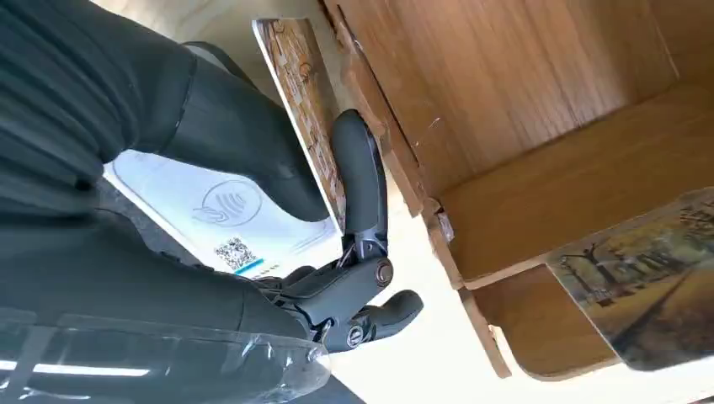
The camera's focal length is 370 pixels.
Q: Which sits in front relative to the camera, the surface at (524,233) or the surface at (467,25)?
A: The surface at (524,233)
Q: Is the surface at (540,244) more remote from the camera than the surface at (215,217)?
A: No
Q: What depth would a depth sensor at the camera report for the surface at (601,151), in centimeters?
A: 12.6 cm
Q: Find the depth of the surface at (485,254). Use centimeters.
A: 11.5 cm
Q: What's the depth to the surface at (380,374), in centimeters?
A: 33.6 cm
